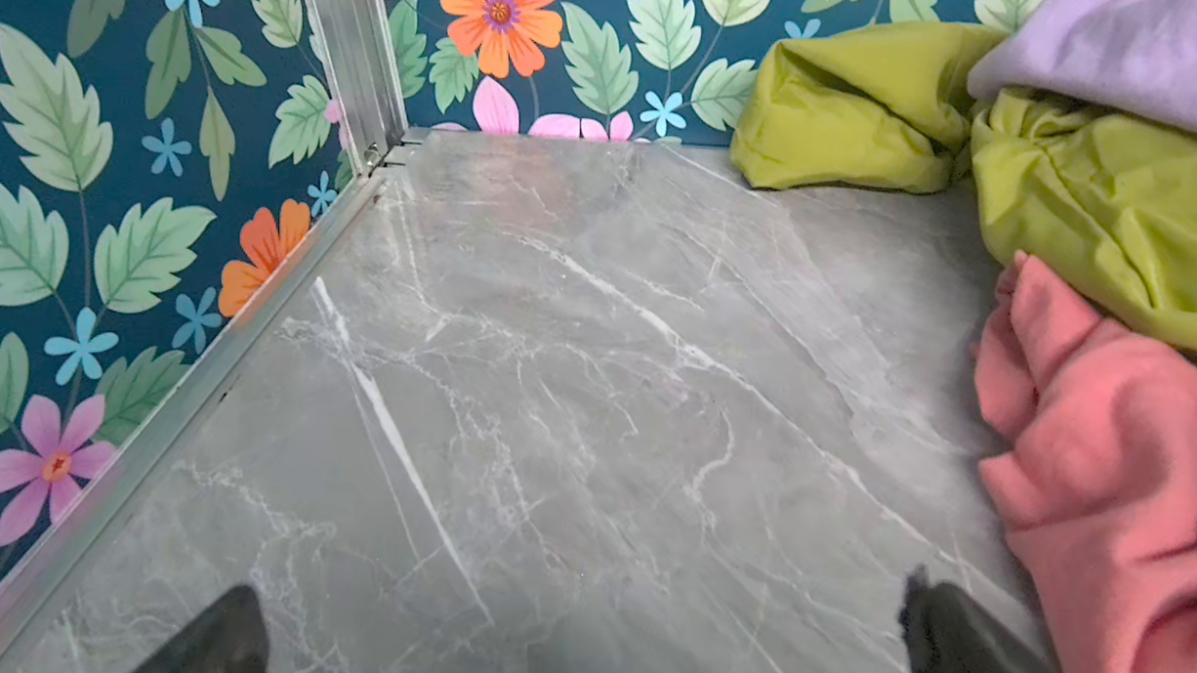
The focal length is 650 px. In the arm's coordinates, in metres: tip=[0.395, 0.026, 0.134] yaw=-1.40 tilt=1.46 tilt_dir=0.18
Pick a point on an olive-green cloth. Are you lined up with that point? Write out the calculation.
Olive-green cloth: pixel (1177, 228)
Going straight down, the gripper lands: below the picture
Error right in the picture ~ 0.205 m
Error up in the picture ~ 0.142 m
Picture right, in the arm's axes = (cos(yaw), sin(yaw)) = (cos(-1.40), sin(-1.40)) = (0.170, -0.985)
Picture up, in the arm's axes = (-sin(yaw), cos(yaw)) = (0.985, 0.170)
Move = error right * picture right + error up * picture up = 0.205 * (0.170, -0.985) + 0.142 * (0.985, 0.170) = (0.175, -0.178) m
Goal = tip + move = (0.395, 0.026) + (0.175, -0.178) = (0.570, -0.152) m
Distance to move = sqrt(0.175**2 + (-0.178)**2) = 0.250 m
Lined up (within 0.02 m)? 0.250 >= 0.02, so no
